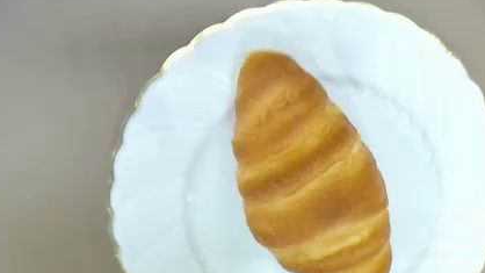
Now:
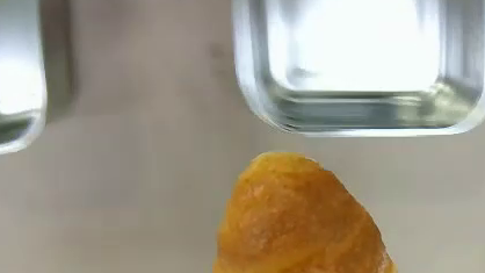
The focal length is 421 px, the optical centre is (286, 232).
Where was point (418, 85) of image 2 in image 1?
out of view
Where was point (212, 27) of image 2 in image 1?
out of view
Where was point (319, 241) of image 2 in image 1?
moved
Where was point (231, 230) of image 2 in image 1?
moved
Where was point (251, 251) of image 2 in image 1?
moved
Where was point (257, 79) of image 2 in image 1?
out of view
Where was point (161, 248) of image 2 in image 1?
out of view
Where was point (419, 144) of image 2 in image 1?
out of view
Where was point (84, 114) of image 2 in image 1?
out of view
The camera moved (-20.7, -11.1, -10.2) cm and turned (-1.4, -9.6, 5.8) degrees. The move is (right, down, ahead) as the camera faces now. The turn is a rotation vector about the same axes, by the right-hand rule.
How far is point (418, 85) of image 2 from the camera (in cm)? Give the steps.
Same point in image 1: out of view, so can't triangulate
Estimated depth ~ 24.3 cm
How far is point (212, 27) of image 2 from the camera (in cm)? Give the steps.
Same point in image 1: out of view, so can't triangulate
Estimated depth ~ 23.0 cm
